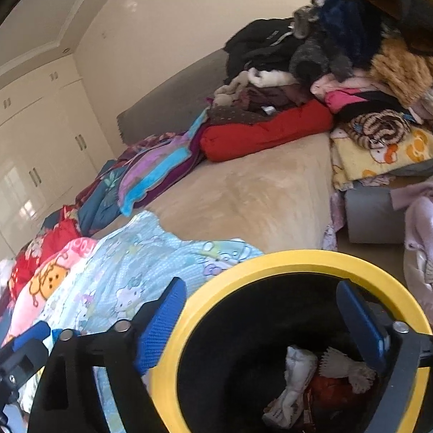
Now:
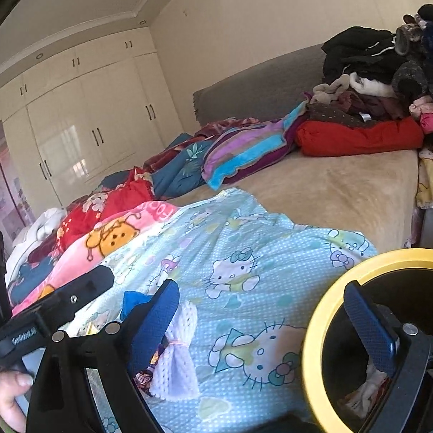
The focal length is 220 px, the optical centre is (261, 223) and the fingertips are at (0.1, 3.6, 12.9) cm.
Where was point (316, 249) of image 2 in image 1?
[189, 266]
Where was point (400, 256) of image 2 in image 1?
[263, 263]
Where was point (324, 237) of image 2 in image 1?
[198, 252]
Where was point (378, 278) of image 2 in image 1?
[235, 291]
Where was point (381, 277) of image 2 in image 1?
[239, 289]
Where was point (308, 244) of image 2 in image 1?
[184, 262]
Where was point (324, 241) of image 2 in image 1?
[198, 256]
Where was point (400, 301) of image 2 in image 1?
[279, 310]
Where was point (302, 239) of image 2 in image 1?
[178, 257]
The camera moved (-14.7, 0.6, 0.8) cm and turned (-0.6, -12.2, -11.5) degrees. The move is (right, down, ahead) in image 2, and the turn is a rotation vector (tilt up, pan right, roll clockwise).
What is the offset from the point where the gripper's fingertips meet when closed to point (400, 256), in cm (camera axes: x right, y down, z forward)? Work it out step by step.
Same point in image 1: (263, 263)
Lens distortion: too large to triangulate
Estimated depth ≈ 25.5 cm
Right of the camera ≈ 19.0 cm
Down from the camera ≈ 4.4 cm
From the fingertips = (right, down, depth) - fingertips = (19.0, 4.4, 25.5) - (0.1, 3.6, 12.9) = (18.9, 0.8, 12.6) cm
Would closing now pinch that exact spot? no
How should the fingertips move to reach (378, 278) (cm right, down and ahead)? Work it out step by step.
Same point in image 1: (235, 291)
Lens distortion: too large to triangulate
Estimated depth ≈ 25.7 cm
Right of the camera ≈ 15.5 cm
Down from the camera ≈ 7.2 cm
From the fingertips = (right, down, depth) - fingertips = (15.5, 7.2, 25.7) - (0.1, 3.6, 12.9) = (15.4, 3.6, 12.8) cm
Would closing now pinch that exact spot? no
